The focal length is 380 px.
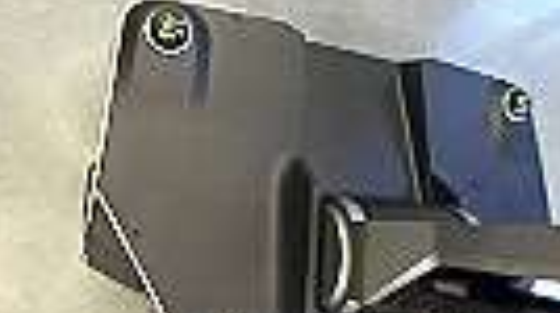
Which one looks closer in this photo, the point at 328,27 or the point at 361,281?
the point at 361,281

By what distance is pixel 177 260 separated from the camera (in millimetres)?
390

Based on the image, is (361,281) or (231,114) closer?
(361,281)

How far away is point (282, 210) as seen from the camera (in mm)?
429

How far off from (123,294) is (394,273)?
54.1 cm

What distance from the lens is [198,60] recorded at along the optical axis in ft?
1.498

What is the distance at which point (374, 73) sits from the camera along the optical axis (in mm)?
606

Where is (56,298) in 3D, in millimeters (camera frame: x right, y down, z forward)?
(-382, 244, 656)

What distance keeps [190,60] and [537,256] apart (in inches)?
15.37

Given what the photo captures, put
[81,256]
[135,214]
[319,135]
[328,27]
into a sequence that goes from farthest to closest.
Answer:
1. [328,27]
2. [81,256]
3. [319,135]
4. [135,214]

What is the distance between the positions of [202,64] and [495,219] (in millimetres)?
466

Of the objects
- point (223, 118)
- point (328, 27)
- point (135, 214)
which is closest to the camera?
point (135, 214)

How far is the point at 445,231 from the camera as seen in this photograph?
0.290 meters

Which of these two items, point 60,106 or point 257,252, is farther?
point 60,106

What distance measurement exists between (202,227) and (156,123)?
12.6 centimetres

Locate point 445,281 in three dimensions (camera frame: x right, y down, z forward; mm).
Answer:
(145, 110, 323)

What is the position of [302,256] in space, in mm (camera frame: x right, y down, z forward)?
(25, 107, 399)

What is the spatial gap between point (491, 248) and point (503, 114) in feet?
1.414

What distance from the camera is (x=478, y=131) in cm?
58.2

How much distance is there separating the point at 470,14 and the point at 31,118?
1.057 meters

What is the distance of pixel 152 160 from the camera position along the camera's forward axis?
1.361 feet

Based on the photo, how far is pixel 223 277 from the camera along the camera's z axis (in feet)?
1.294

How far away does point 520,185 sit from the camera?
1.910 feet
